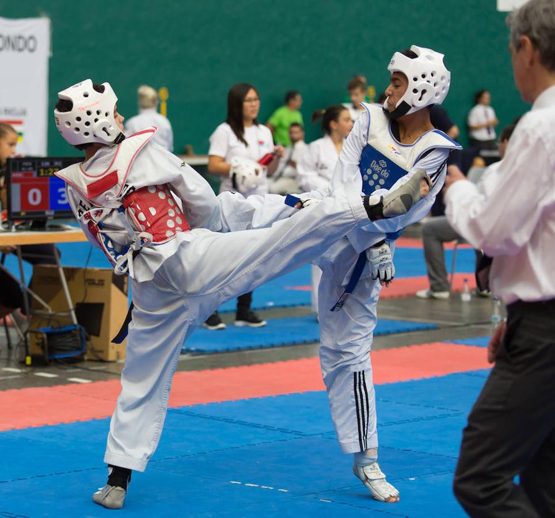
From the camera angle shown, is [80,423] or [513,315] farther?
[80,423]

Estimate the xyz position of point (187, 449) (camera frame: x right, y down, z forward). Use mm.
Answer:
(-464, 988, 8502)

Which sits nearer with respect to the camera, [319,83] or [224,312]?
[224,312]

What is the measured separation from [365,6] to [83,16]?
26.9 feet

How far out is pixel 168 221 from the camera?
6957mm

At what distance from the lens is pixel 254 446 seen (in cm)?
863

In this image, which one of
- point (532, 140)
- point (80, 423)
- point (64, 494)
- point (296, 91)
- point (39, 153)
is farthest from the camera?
point (296, 91)

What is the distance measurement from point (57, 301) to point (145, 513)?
236 inches

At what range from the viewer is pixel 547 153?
4.41m

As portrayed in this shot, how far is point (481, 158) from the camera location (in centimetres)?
3115

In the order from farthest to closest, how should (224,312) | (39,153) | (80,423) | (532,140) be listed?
(39,153), (224,312), (80,423), (532,140)

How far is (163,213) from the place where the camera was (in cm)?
696

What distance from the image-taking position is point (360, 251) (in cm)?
716

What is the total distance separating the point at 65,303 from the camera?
12542mm

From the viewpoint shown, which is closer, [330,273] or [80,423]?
[330,273]

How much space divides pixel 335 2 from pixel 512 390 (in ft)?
94.5

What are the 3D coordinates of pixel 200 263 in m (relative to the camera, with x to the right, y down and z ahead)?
(-0.32, 0.02, 6.84)

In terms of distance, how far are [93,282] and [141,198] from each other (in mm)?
5477

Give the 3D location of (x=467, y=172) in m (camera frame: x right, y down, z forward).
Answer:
(3.51, -1.59, 30.41)

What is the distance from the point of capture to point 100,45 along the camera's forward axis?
2773 cm

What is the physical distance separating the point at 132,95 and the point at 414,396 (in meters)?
18.4

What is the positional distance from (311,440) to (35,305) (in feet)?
15.1

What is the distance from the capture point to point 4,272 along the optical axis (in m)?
12.6
